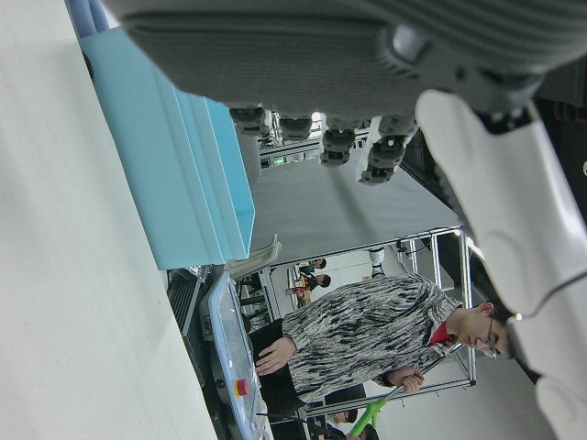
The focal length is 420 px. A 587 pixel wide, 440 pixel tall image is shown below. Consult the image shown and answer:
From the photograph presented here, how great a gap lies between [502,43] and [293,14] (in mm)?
36

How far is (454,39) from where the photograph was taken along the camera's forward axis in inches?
2.70

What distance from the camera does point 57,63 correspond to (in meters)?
0.41

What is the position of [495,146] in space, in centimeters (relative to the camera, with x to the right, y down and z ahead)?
(4.5, -1.6, 9.4)

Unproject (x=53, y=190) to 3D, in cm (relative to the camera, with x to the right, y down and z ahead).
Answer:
(-20.6, -2.4, 36.2)

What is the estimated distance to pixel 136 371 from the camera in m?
0.44

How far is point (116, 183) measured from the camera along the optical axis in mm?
484

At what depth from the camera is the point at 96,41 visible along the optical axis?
18.34 inches

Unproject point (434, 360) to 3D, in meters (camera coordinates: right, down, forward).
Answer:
(0.563, 0.576, 1.712)

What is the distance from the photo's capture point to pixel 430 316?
161.1 centimetres

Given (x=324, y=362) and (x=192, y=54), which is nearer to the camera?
(x=192, y=54)

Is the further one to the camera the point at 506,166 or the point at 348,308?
the point at 348,308

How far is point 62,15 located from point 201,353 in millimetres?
516

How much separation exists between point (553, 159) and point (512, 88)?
30mm

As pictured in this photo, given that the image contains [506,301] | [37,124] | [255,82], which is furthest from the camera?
[37,124]

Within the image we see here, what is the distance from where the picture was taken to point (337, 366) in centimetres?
163.6

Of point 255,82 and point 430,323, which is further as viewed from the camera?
point 430,323

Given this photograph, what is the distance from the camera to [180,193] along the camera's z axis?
1.718 feet

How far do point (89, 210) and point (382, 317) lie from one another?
1.37 metres

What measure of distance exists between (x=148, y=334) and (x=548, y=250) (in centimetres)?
46.4

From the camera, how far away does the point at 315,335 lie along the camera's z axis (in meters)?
1.64

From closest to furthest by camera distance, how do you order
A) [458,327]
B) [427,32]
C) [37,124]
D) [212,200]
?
1. [427,32]
2. [37,124]
3. [212,200]
4. [458,327]

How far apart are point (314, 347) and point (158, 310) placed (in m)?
1.20
